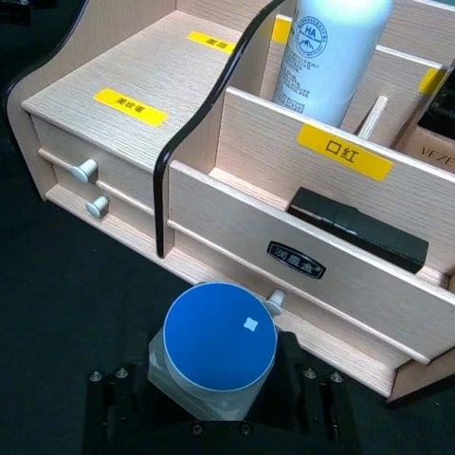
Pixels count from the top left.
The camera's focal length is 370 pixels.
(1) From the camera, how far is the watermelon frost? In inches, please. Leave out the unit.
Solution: 6.8
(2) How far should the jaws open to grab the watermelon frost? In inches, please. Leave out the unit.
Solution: 2.1
